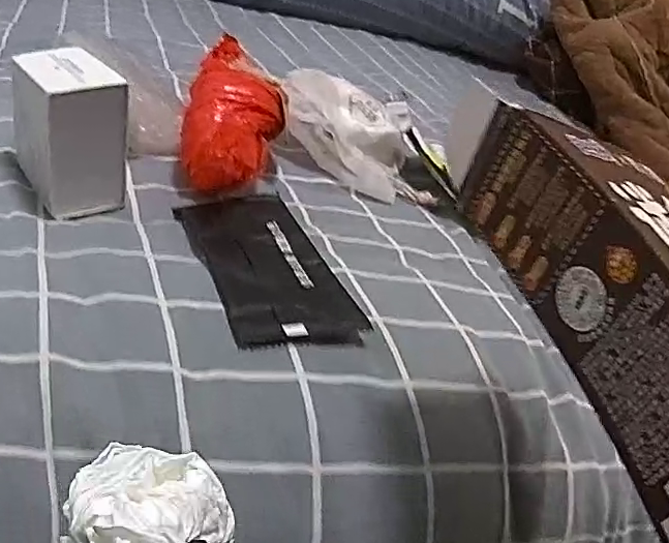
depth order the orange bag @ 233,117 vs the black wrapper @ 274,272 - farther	orange bag
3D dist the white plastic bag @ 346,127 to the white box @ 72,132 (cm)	20.9
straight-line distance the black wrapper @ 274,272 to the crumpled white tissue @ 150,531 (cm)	19.5
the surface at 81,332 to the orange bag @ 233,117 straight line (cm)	16.2
